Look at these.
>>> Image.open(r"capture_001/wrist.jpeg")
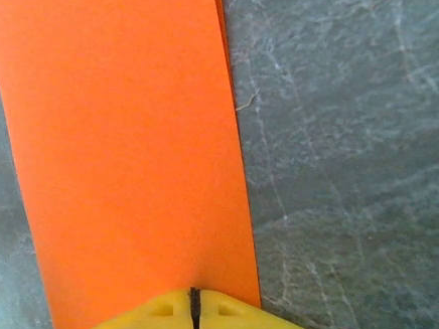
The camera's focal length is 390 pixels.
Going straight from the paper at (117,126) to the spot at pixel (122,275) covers 0.044 m.
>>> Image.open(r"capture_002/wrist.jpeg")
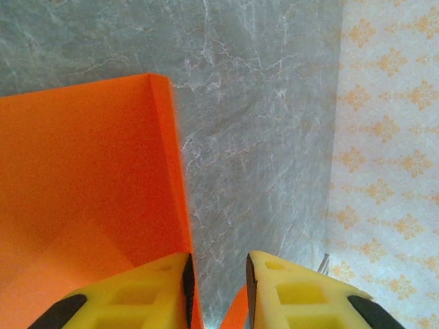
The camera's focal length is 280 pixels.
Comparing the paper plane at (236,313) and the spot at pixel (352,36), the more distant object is the spot at pixel (352,36).
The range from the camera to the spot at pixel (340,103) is 0.635 m.
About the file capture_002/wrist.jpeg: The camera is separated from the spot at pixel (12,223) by 0.087 m.
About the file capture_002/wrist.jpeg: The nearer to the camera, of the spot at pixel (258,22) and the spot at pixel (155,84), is the spot at pixel (155,84).
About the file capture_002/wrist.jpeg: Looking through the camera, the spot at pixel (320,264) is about 0.607 m away.
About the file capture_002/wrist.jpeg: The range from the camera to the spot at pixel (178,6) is 0.145 m.
